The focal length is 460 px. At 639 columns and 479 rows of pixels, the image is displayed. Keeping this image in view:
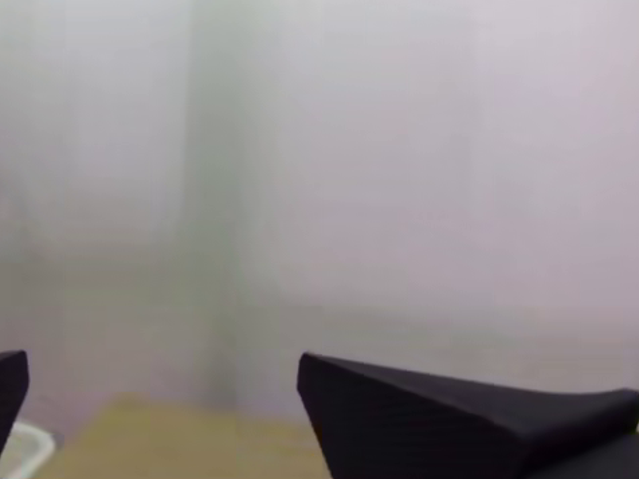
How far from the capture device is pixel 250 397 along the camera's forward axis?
67.5 cm

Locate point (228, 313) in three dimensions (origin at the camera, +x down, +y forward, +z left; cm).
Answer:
(10.8, 66.3, 13.0)

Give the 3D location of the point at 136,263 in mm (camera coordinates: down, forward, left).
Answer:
(36, 638, 266)

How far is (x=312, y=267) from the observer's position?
666 millimetres

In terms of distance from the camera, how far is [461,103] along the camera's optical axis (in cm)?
65.8

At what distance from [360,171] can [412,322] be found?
0.757 feet

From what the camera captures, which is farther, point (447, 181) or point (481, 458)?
point (447, 181)

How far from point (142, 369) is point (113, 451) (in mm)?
231

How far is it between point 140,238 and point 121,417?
10.33 inches

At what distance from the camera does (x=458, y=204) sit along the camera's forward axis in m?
0.67

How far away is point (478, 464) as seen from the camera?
0.192 feet

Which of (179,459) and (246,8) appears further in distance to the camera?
(246,8)

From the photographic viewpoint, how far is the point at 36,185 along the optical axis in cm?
60.5

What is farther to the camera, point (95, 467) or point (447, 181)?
point (447, 181)

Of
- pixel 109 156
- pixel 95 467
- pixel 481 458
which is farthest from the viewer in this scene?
pixel 109 156

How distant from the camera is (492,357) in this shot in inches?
26.87

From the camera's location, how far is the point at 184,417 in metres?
0.55

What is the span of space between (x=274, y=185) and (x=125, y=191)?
8.55 inches

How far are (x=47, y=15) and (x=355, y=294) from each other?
2.121 ft

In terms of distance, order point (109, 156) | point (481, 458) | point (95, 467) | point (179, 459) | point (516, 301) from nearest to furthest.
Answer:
point (481, 458) → point (95, 467) → point (179, 459) → point (109, 156) → point (516, 301)

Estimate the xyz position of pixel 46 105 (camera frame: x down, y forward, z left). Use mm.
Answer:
(-214, 596, 403)

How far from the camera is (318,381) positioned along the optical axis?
0.10 metres

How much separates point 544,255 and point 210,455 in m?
0.57
